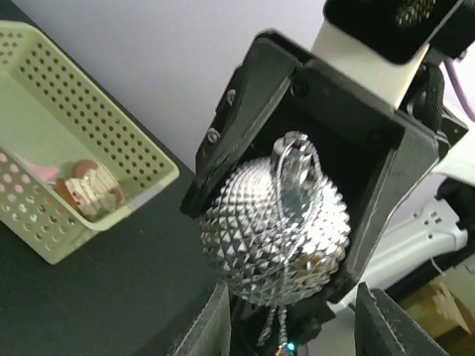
**Question:** Please tell me the depth of the silver bauble near (x=275, y=227) as seen from the camera. (Unit: inches)
**Answer:** Approximately 4.1 in.

**Question:** Width of the silver bauble near (x=275, y=227) please. (Unit: inches)
**Answer:** Approximately 1.7 in.

